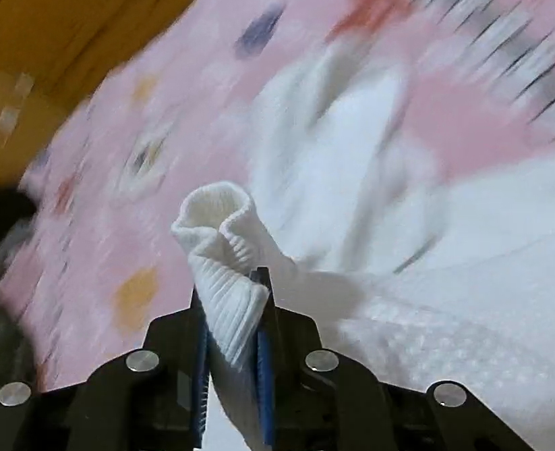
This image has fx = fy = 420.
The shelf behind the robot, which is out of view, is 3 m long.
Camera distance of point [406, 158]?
0.409 m.
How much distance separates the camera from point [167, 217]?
0.677 m.
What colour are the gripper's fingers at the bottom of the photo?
The gripper's fingers are black.
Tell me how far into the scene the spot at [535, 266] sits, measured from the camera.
0.283 m.
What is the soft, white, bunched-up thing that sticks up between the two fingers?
It is a fold of white fabric.
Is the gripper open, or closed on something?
Closed on something
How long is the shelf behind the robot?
The shelf behind the robot is 3 m long.
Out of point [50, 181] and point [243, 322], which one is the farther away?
Point [50, 181].
